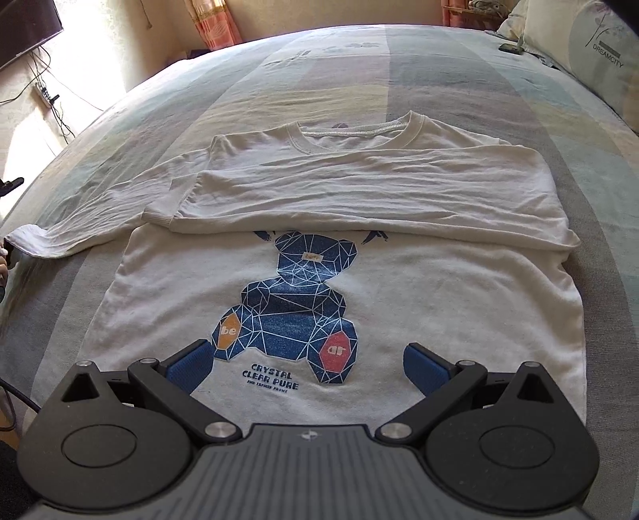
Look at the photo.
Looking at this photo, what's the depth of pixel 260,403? Depth: 17.0 cm.
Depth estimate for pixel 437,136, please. Somewhere near 28.7 cm.
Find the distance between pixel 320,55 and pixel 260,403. Roughly 77.3 cm.
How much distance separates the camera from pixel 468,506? Looks like 3.4 cm.
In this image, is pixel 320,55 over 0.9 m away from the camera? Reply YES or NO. NO
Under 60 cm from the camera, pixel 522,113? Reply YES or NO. YES
